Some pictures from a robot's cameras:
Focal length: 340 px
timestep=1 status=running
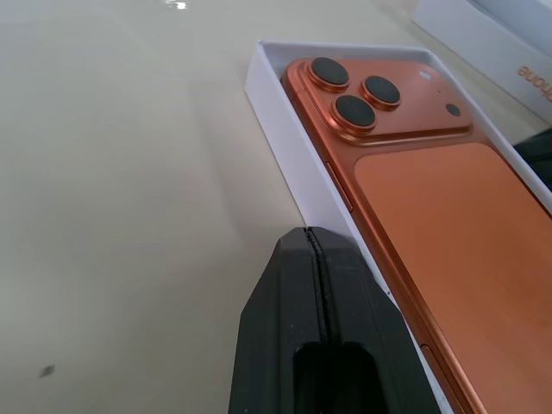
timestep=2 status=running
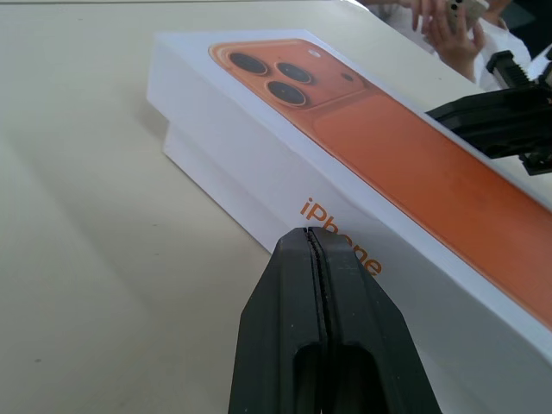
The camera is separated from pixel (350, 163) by 104mm.
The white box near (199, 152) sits 130mm from the camera.
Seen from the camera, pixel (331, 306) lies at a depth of 63mm.
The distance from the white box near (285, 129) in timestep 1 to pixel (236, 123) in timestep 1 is 25mm.
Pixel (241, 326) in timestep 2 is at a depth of 64mm.
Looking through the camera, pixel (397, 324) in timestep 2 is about 64mm away.
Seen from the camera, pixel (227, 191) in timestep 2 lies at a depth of 130mm.
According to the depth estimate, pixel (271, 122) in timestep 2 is 104mm from the camera.
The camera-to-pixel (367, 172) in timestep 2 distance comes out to 104mm.
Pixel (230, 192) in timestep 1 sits 111mm from the camera.
